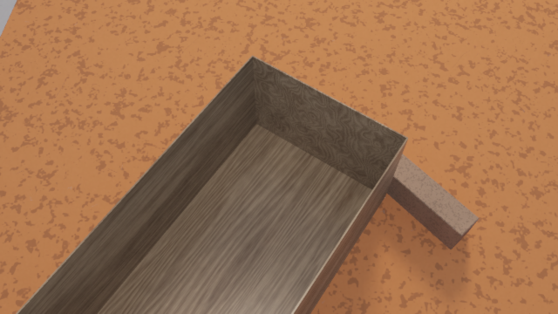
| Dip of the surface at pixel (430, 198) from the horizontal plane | 0° |
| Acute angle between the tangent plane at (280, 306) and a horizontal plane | 0° |
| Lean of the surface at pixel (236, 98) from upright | 0° |
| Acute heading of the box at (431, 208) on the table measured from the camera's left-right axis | 48° |
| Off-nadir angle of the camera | 30° |
